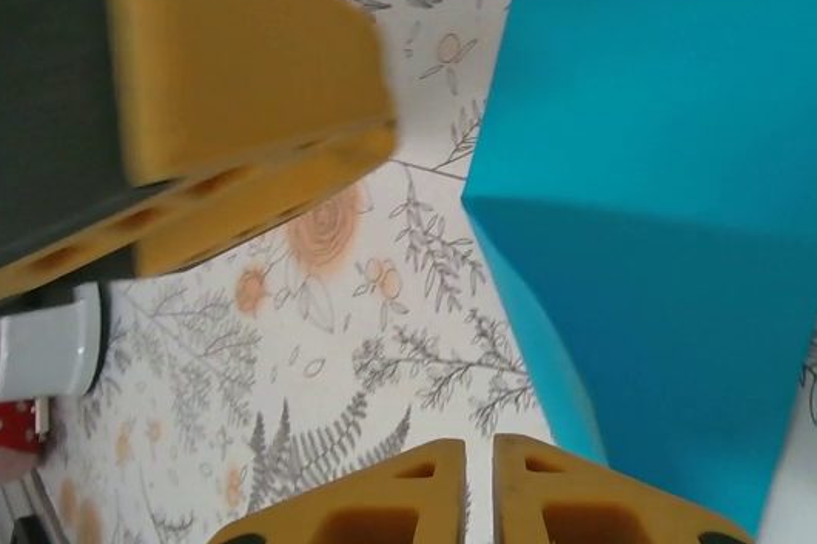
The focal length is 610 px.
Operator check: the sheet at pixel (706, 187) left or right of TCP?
Right
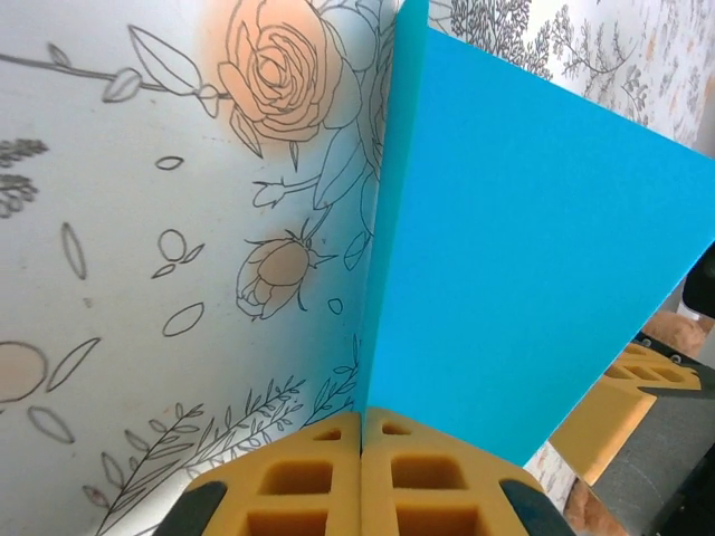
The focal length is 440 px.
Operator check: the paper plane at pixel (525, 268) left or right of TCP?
Right
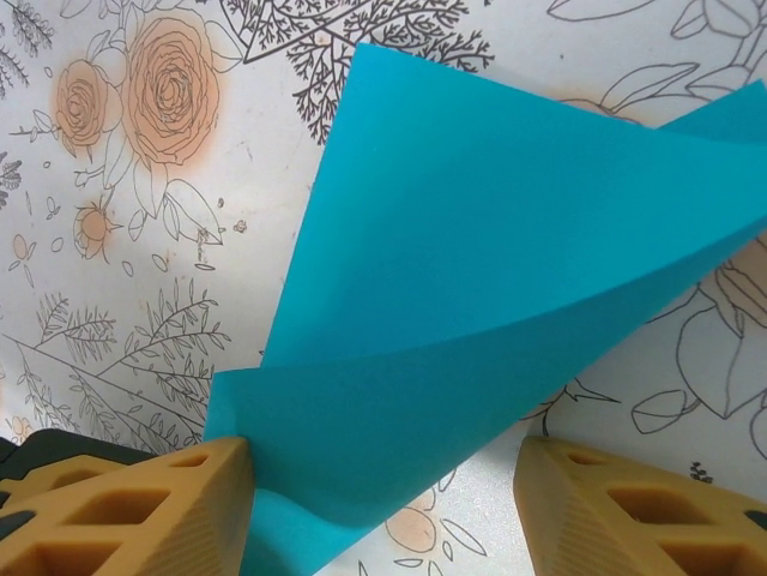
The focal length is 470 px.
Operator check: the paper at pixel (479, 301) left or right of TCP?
Right
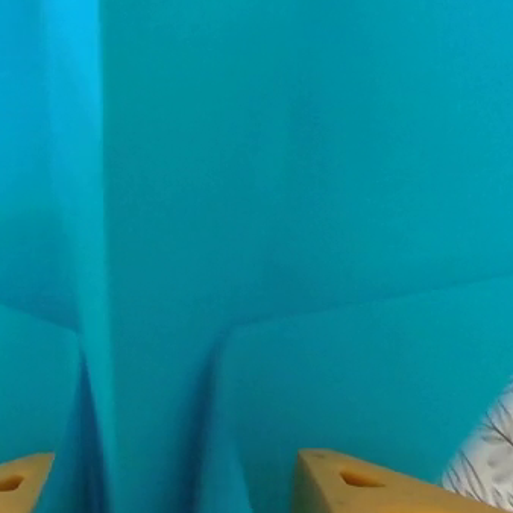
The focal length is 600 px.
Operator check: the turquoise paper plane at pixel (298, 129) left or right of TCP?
Right
